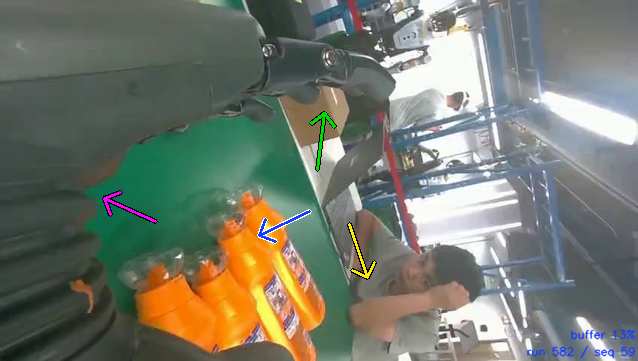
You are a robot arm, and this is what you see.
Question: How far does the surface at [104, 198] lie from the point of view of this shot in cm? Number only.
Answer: 33.1

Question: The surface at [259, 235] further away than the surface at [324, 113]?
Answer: no

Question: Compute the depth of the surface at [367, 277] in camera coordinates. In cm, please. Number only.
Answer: 98.8

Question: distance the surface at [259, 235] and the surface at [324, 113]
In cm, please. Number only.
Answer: 44.1

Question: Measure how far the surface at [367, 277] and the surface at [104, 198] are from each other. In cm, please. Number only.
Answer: 80.0

